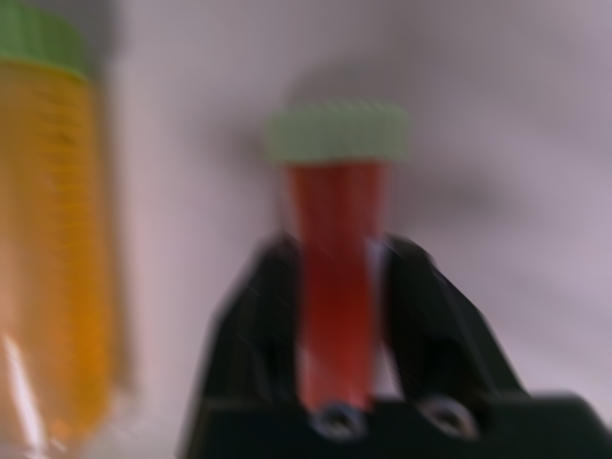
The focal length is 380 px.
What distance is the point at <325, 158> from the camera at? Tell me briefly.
It's 7.7 cm away.
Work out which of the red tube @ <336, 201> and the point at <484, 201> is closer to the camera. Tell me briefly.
The red tube @ <336, 201> is closer to the camera.
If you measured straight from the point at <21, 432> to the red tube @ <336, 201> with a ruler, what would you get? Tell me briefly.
About 9.6 cm.
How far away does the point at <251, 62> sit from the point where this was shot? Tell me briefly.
9.9 cm or so.
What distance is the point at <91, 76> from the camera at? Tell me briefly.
I'd estimate 9.7 cm.
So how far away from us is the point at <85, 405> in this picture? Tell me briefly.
It's 9.9 cm away.
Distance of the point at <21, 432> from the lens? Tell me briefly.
It's 9.2 cm away.
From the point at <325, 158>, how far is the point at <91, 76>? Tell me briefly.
Estimated: 6.8 cm.
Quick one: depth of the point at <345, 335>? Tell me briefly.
The camera is 8.6 cm from the point at <345, 335>.
